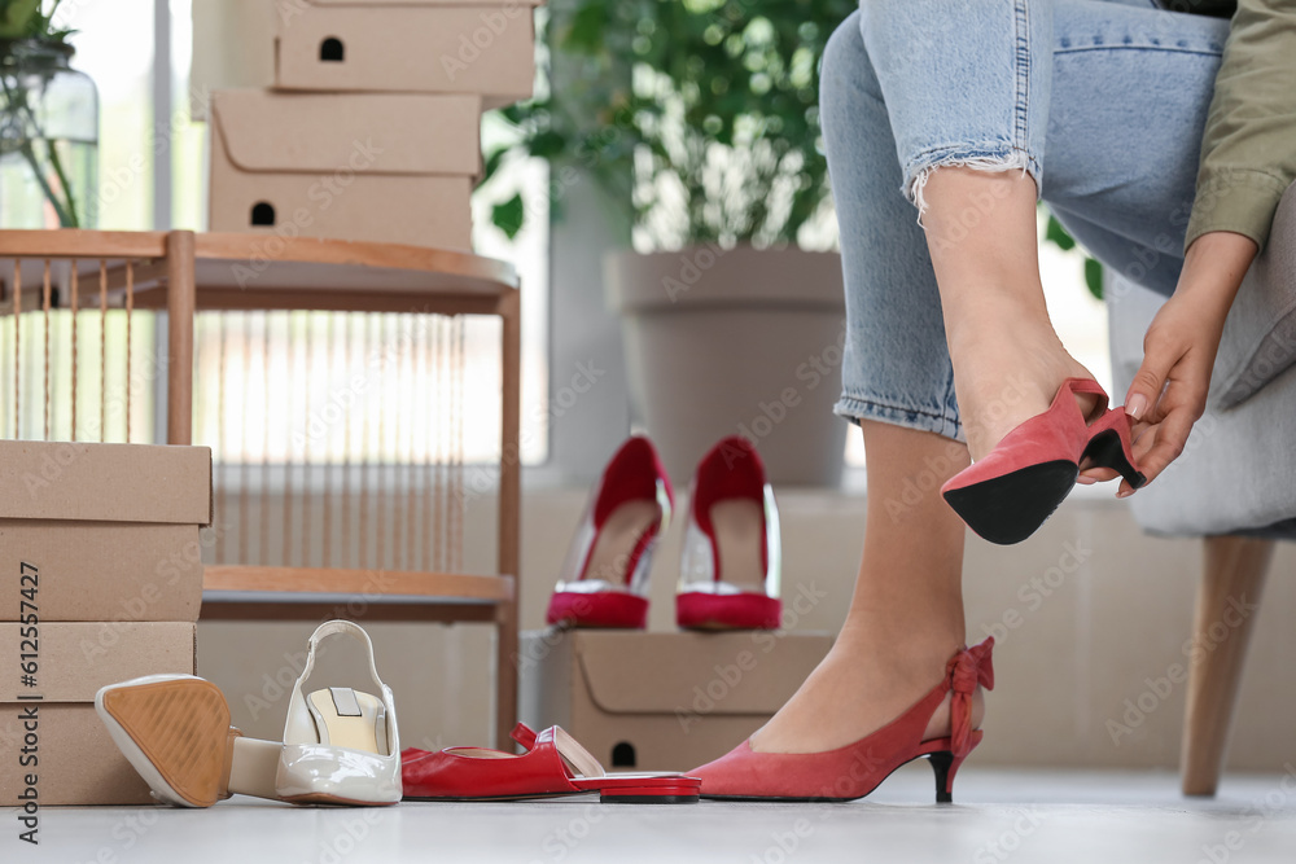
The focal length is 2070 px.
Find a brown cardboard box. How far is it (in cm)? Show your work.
Location: (661, 688)
Edges: (521, 696), (809, 672)
Size in the image = √((809 − 521)² + (696 − 672)²) = 289 px
Actual size ≈ 28.3 cm
Distance = focal length × actual size / size in the image = 2070 × 28.3 / 289 = 202.7 cm
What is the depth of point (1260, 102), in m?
1.593
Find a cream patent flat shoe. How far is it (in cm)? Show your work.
Location: (340, 737)
Edges: (340, 803), (341, 621)
Size in the image = √((341 − 340)² + (803 − 621)²) = 182 px
Actual size ≈ 13.9 cm
Distance = focal length × actual size / size in the image = 2070 × 13.9 / 182 = 158.1 cm
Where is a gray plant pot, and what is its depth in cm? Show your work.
Location: (735, 355)
Edges: (624, 251), (841, 456)
Size in the image = √((841 − 624)² + (456 − 251)²) = 299 px
Actual size ≈ 39.5 cm
Distance = focal length × actual size / size in the image = 2070 × 39.5 / 299 = 273.5 cm
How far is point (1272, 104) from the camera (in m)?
1.591
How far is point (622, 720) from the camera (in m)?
2.035
